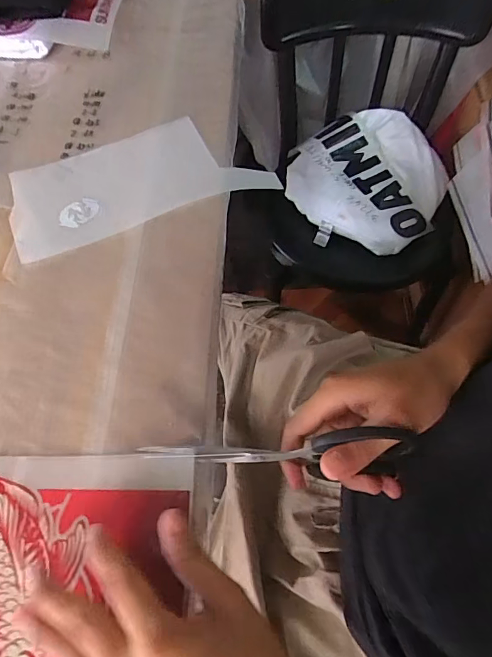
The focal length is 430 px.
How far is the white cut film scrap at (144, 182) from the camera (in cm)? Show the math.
Opposite edges: (17, 251), (275, 173)
Physical size ≈ 28.1 cm
Apparent size = √((275 - 17)² + (251 - 173)²) = 270 px
Depth = focal length × physical size / apparent size = 430 × 28.1 / 270 = 44.8 cm
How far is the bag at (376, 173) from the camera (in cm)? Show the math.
Opposite edges: (285, 181), (448, 181)
Physical size ≈ 32.4 cm
Apparent size = 448 - 285 = 163 px
Depth = focal length × physical size / apparent size = 430 × 32.4 / 163 = 85.5 cm
